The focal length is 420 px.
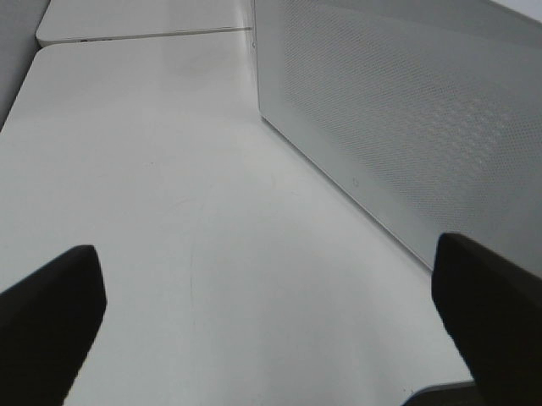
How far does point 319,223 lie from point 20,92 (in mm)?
492

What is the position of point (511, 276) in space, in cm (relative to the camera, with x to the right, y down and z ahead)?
(5.3, 2.0, 9.2)

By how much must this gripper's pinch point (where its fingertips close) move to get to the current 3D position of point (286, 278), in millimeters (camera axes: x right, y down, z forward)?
(17, 59, 283)

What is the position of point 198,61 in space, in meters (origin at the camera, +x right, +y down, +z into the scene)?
(-0.112, -0.194, 0.660)

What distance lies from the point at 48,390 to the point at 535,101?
26.3cm

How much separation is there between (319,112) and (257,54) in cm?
11.4

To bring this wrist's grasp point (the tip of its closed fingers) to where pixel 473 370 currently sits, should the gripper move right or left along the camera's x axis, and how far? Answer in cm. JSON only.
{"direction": "right", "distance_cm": 5.0}

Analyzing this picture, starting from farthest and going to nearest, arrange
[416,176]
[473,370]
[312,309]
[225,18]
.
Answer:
1. [225,18]
2. [312,309]
3. [416,176]
4. [473,370]

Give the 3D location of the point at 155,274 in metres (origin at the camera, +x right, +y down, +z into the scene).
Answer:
(-0.112, 0.089, 0.413)

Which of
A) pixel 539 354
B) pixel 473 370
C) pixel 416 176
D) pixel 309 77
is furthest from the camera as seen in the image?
pixel 309 77

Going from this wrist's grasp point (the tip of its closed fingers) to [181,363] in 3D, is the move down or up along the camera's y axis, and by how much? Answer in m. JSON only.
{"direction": "down", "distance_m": 0.120}

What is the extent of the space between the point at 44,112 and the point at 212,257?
1.160 feet

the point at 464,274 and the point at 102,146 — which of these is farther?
the point at 102,146

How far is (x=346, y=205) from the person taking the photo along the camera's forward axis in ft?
1.507

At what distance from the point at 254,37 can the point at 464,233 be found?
0.304 m

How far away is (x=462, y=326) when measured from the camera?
107 millimetres

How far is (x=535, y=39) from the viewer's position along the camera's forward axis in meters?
0.222

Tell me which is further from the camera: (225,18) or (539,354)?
(225,18)

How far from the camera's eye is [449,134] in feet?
0.991

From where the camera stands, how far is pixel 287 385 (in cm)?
34.1

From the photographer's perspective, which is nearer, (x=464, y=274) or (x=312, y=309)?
(x=464, y=274)

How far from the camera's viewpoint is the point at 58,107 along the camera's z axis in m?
0.598

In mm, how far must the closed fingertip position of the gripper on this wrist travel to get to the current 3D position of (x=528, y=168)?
217

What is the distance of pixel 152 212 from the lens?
18.28 inches

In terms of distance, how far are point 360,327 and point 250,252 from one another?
12.7 cm

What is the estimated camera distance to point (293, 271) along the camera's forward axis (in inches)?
16.06

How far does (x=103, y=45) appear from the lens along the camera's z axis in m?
0.704
